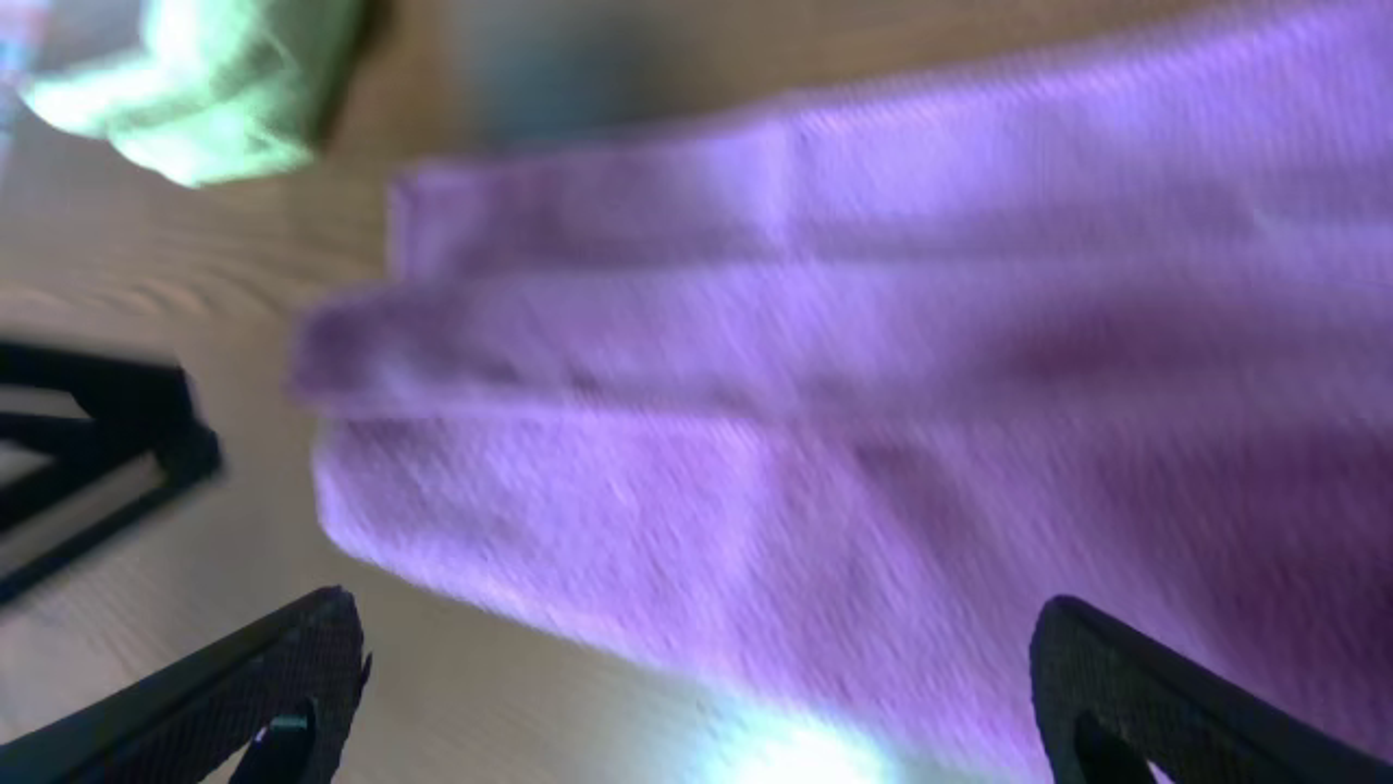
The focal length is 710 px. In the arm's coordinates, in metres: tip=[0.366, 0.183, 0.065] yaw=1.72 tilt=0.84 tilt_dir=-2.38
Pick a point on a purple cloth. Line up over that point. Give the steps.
Purple cloth: pixel (823, 371)
Going straight down, the gripper lands at: (864, 613)
Gap right in the image ≈ -0.007 m
Gap up in the image ≈ 0.055 m
Image right, in the arm's axes = (cos(yaw), sin(yaw)) = (cos(1.72), sin(1.72)) = (-0.149, 0.989)
Image up, in the arm's axes = (-sin(yaw), cos(yaw)) = (-0.989, -0.149)
Move = gap right × image right + gap up × image up = -0.007 × (-0.149, 0.989) + 0.055 × (-0.989, -0.149) = (-0.053, -0.015) m
Goal = tip + move = (0.366, 0.183) + (-0.053, -0.015) = (0.313, 0.168) m
Length of the move = √((-0.053)² + (-0.015)²) = 0.055 m
Lined up to begin with (within 0.02 m)? 0.055 ≥ 0.02, so no
